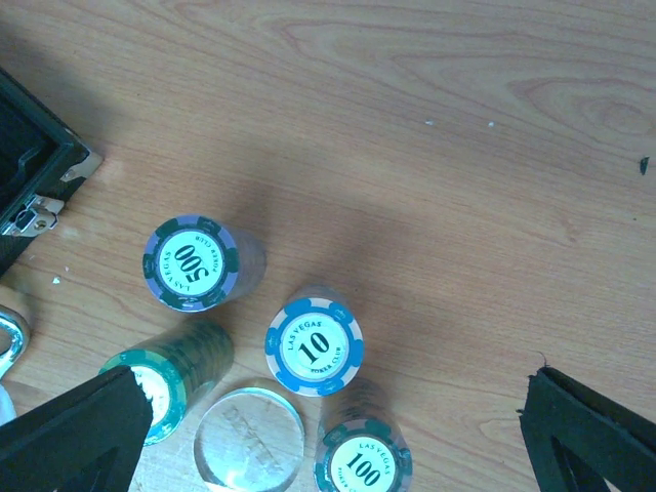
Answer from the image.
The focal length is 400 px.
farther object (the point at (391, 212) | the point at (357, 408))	The point at (391, 212).
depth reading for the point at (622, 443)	6.1 cm.
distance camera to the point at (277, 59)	23.6 cm.
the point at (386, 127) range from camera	23.3 cm.
